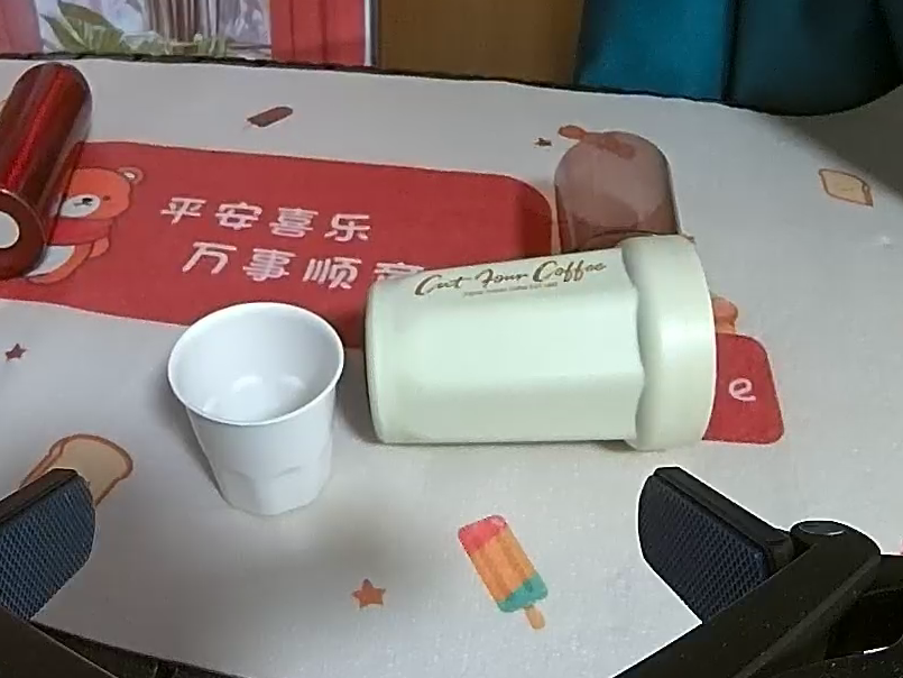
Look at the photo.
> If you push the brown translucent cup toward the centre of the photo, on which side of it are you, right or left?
right
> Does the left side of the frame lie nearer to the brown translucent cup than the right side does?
no
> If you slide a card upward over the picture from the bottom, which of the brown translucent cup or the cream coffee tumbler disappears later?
the brown translucent cup
